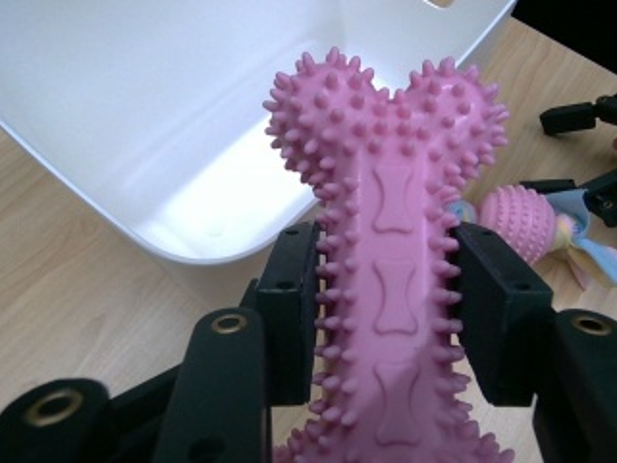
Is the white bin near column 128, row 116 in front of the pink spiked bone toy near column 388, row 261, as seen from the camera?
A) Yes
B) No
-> B) No
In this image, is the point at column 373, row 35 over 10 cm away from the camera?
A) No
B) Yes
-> B) Yes
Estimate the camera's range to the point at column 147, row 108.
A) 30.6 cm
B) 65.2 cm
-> A) 30.6 cm
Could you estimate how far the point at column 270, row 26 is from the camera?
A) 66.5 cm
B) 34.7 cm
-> B) 34.7 cm
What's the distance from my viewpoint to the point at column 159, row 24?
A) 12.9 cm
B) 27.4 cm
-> B) 27.4 cm
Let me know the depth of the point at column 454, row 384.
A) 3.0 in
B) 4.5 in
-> A) 3.0 in
